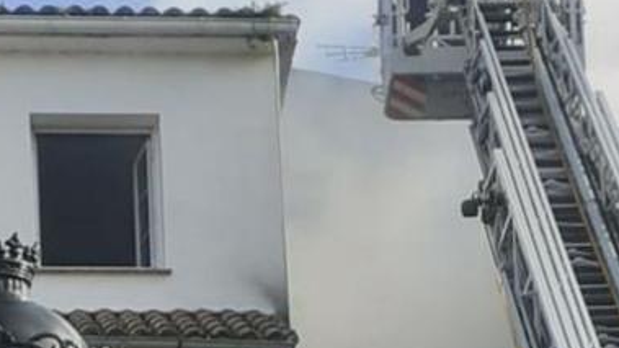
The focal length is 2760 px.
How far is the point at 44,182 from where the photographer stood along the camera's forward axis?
21.4m

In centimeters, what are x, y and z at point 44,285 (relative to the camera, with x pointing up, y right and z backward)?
(-83, -198, -2065)

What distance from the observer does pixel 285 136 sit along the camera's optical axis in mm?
30097

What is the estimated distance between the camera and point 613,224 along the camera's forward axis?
59.9 feet

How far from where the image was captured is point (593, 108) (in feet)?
62.4

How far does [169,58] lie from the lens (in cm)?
2182

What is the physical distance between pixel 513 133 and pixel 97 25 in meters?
4.04

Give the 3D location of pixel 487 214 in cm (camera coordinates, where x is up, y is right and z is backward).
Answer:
(-28, 120, -1861)

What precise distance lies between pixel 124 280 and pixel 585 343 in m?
5.19

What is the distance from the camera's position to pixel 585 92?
1937cm

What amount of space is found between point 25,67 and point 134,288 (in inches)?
82.5

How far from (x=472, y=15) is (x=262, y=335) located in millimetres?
3630

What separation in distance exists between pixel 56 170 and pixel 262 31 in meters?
1.94

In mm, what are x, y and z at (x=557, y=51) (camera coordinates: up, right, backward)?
(906, 1836, -20427)

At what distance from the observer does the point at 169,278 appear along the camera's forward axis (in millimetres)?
20899

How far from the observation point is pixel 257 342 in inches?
754

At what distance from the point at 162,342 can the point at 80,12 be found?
3.57 meters

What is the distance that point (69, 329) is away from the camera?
7422mm
